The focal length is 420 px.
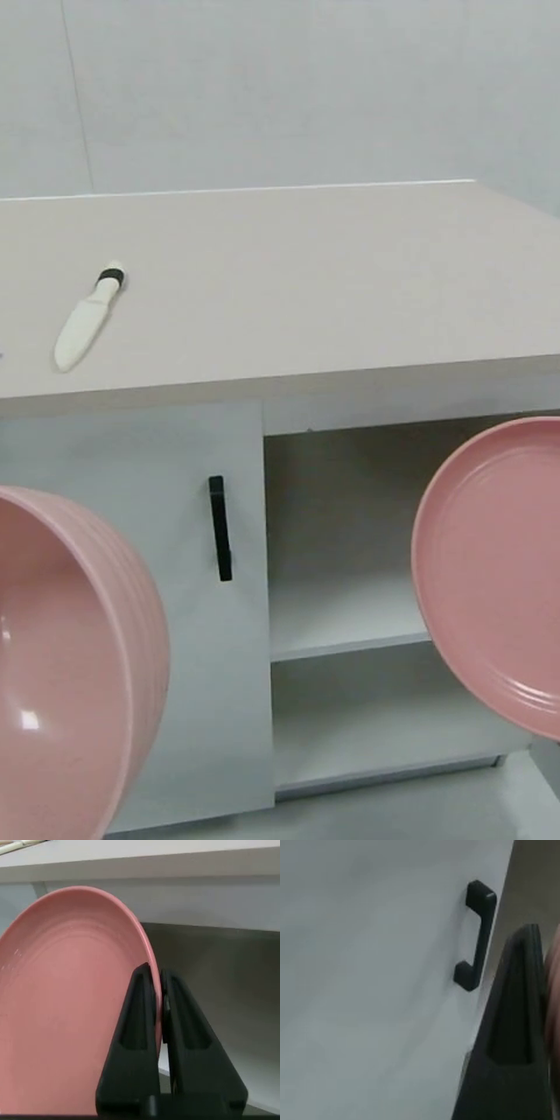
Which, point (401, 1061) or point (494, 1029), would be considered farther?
point (401, 1061)

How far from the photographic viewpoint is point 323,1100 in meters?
0.377

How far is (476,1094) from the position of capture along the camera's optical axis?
2.79 inches

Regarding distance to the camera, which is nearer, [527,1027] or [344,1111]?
[527,1027]

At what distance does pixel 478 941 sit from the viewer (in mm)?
350

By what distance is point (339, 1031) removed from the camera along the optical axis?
13.24 inches

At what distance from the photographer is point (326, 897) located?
257 millimetres

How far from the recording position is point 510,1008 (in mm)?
89

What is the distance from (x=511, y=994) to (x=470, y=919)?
0.272 metres

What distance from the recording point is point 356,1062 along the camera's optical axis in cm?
37.6

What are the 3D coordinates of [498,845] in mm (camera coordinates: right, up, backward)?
(61, 106, -324)

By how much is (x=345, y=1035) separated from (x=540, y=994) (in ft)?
0.888

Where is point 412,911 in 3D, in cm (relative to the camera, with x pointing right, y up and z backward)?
(-0.5, 4.9, -30.7)

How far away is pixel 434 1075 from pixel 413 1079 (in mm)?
37

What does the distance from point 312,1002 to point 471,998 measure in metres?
0.185

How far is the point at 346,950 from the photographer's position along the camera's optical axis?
291 millimetres

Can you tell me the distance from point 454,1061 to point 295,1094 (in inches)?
8.12

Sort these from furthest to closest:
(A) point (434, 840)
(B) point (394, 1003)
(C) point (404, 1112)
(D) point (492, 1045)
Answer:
(C) point (404, 1112) > (B) point (394, 1003) > (A) point (434, 840) > (D) point (492, 1045)

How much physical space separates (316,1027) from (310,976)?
0.162ft

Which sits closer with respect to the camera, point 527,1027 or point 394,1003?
point 527,1027

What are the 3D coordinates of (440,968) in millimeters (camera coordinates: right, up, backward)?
(19, 10, -373)

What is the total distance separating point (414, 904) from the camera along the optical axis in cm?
30.4

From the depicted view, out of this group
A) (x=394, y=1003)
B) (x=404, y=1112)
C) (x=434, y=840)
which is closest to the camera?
(x=434, y=840)
